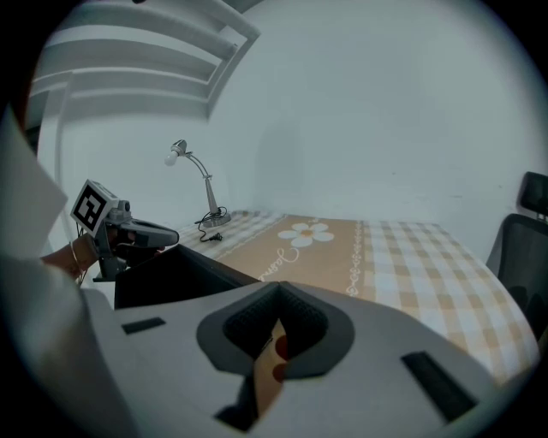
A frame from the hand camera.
(1) Judge whether the box at (171, 270) lies more than 0.099 meters away from the camera. Reply YES or NO.
Solution: YES
(2) Checking: how far is point (294, 281) from my camera right now (metres)?
Solution: 0.221 meters
(3) In terms of depth, which comes first from the camera: point (358, 126) or point (292, 97)?
Solution: point (358, 126)
(4) What is the direct line distance between point (245, 234) and the box at (171, 270) (metres)?
Solution: 0.286 meters
